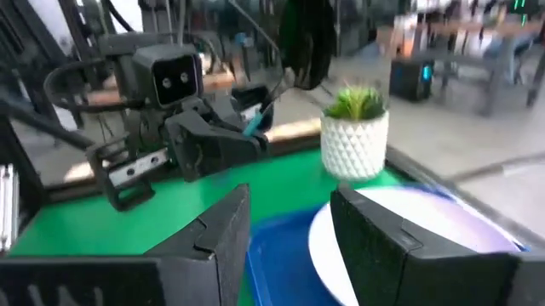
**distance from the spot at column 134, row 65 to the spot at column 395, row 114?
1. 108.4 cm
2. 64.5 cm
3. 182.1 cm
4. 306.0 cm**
4.

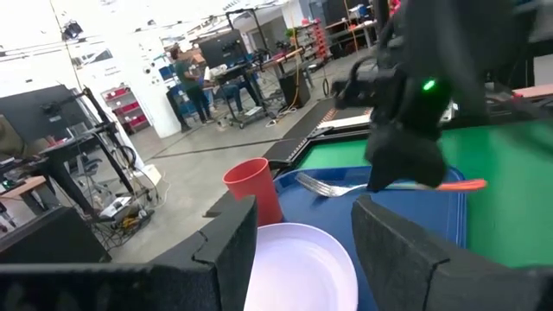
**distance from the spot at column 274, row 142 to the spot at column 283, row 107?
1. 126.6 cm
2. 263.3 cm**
1.

